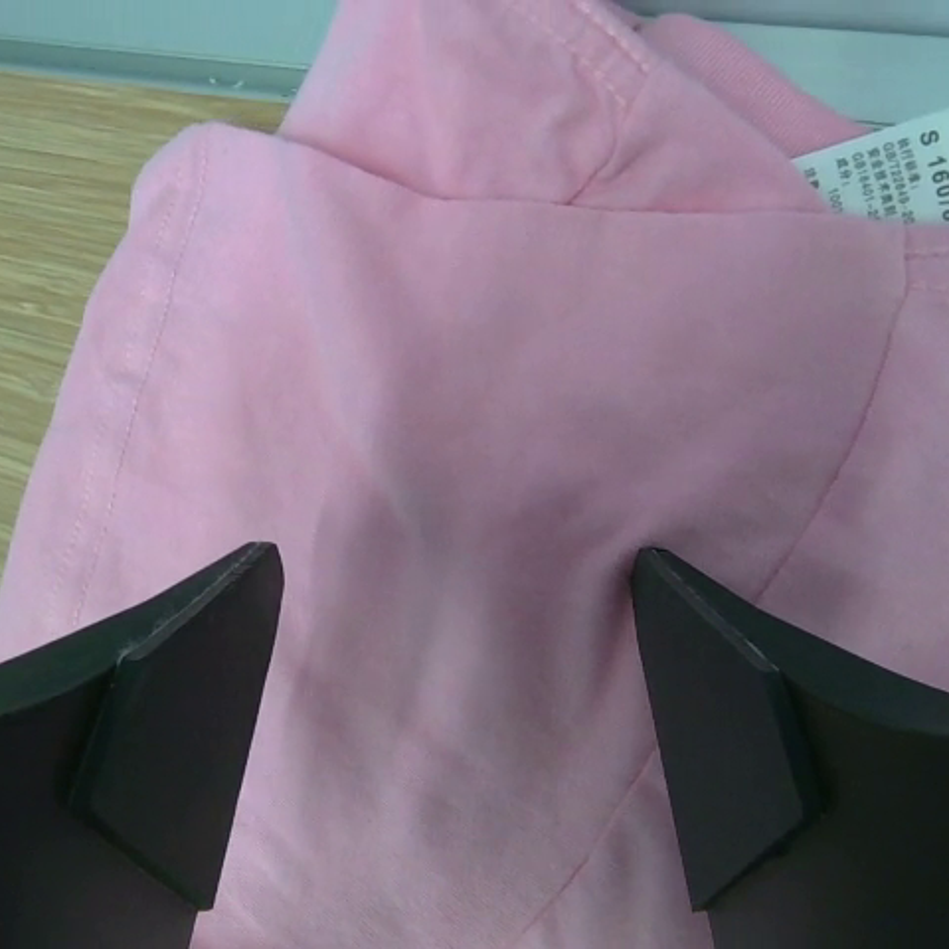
Could you tell me how far to the left or right the pink cloth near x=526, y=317 is from the fingers?
Answer:
Right: 1.5 cm
How far must I translate sideways so my jaws align with the white label?
Answer:
Right: 8.6 cm
